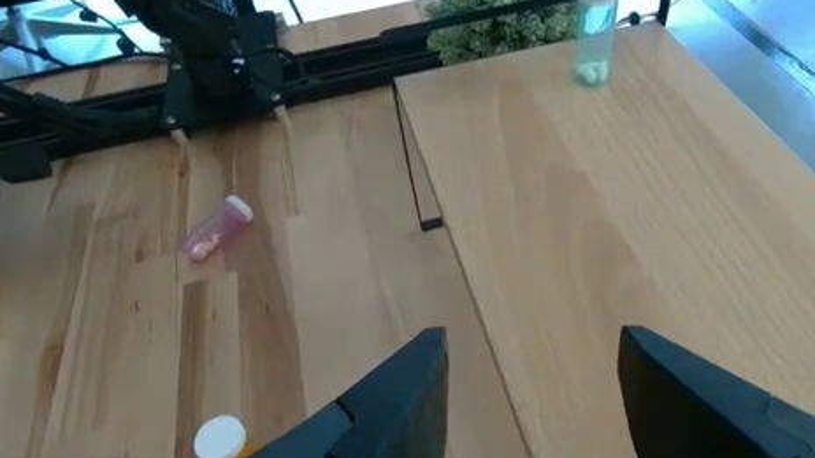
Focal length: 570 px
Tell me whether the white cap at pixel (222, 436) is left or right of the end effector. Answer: Left
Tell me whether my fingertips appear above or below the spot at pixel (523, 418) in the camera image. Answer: Above
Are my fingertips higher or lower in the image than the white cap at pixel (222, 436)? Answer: Higher
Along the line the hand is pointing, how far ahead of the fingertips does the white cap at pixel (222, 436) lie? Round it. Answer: 0.16 meters
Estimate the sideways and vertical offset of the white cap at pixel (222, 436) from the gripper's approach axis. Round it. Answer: 0.16 meters to the left; 0.15 meters down
